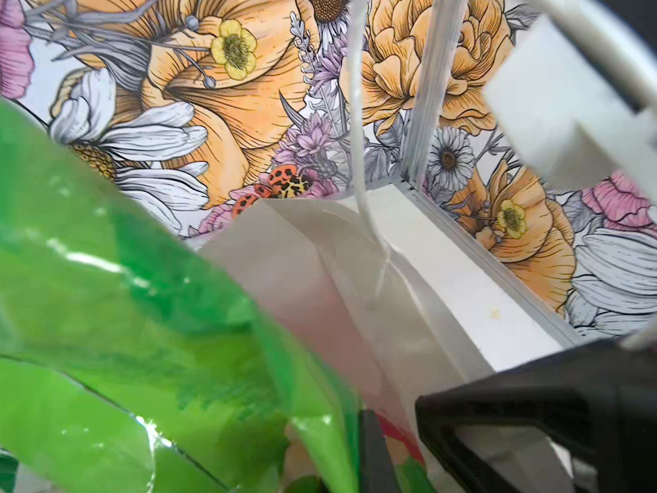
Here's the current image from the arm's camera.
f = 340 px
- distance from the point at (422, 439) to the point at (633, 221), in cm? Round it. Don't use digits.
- forty-six centimetres
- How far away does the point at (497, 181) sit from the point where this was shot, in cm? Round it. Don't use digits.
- fifty-six centimetres
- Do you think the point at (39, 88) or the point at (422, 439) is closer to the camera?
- the point at (422, 439)
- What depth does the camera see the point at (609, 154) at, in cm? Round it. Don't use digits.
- six centimetres
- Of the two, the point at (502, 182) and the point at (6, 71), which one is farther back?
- the point at (502, 182)
